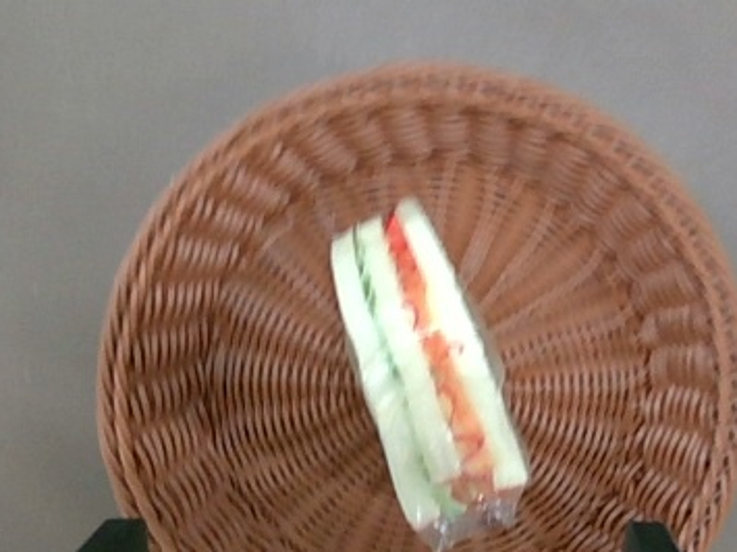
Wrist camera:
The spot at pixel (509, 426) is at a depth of 29.5 centimetres.
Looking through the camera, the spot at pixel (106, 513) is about 43.0 centimetres away.
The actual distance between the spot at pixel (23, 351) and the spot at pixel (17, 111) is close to 12.1 centimetres.
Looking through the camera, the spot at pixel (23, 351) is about 42.8 centimetres away.
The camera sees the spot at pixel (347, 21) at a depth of 40.6 centimetres.
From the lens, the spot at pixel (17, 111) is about 42.1 centimetres away.
